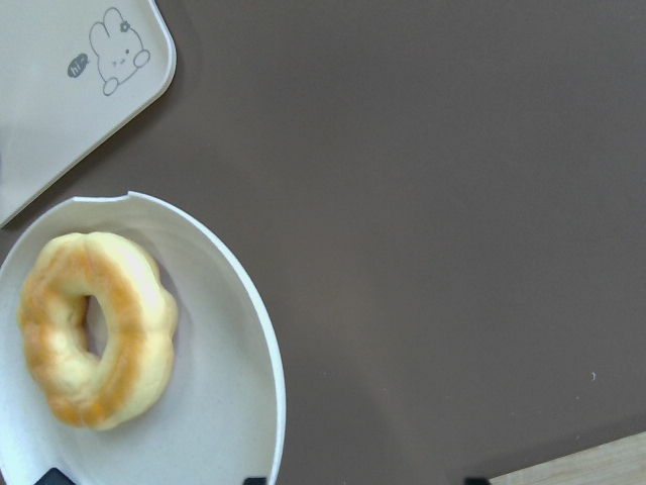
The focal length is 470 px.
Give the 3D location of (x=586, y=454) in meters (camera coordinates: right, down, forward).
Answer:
(0.163, 0.132, 0.289)

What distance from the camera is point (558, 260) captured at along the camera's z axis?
0.29 metres

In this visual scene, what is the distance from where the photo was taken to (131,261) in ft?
0.72

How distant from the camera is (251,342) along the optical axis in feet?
0.71

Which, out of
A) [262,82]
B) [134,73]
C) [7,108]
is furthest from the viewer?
[7,108]

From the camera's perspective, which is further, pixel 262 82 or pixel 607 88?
pixel 262 82

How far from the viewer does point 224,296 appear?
0.712ft

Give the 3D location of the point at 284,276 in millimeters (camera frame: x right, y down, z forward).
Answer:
(-31, 28, 364)

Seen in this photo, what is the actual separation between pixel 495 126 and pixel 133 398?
10.12 inches

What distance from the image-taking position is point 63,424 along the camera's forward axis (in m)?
0.25

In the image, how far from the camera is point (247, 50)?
0.36 m

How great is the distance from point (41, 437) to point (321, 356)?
0.608 feet

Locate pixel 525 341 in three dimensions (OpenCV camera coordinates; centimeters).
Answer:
(13.0, 6.5, 30.1)

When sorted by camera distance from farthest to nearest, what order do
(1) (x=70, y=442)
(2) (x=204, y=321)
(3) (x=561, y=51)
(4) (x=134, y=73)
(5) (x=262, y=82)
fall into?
(4) (x=134, y=73) → (5) (x=262, y=82) → (3) (x=561, y=51) → (1) (x=70, y=442) → (2) (x=204, y=321)

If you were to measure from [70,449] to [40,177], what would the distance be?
0.981 ft

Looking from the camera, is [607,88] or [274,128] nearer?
[607,88]

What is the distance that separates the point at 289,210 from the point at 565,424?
0.24 meters

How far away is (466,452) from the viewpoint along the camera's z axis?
12.68 inches

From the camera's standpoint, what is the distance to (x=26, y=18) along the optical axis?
1.448ft

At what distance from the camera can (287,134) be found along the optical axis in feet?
1.15

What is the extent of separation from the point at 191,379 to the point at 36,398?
0.345ft

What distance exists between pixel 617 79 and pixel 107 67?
15.36 inches
